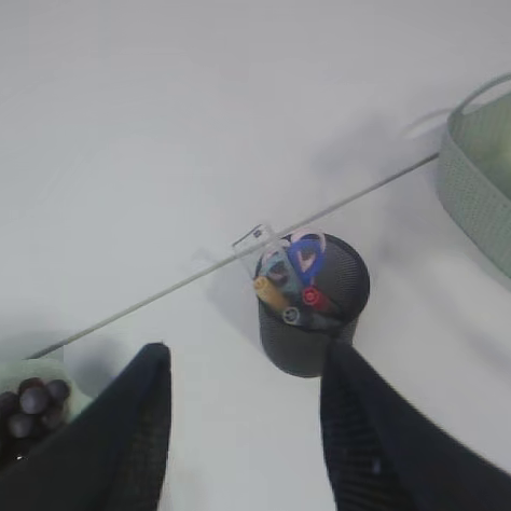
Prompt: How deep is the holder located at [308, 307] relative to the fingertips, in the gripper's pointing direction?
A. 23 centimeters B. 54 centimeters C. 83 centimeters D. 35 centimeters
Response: A.

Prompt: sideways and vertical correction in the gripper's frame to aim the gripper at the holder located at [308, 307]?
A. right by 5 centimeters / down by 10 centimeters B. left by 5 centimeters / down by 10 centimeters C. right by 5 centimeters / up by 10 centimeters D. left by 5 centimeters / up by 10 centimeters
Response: A.

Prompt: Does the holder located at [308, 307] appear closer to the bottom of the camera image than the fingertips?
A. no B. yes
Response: A.

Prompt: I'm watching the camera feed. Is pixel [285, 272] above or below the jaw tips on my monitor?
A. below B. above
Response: B.

